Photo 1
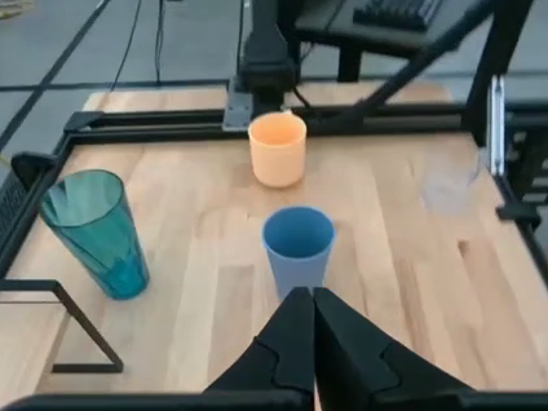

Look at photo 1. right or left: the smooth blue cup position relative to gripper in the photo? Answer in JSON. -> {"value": "left"}
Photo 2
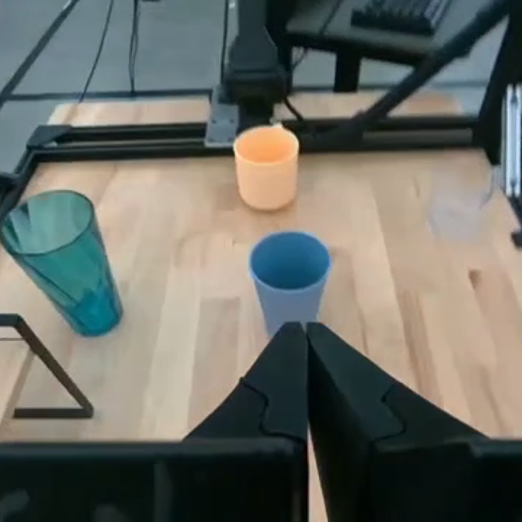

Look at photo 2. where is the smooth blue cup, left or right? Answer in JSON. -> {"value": "left"}
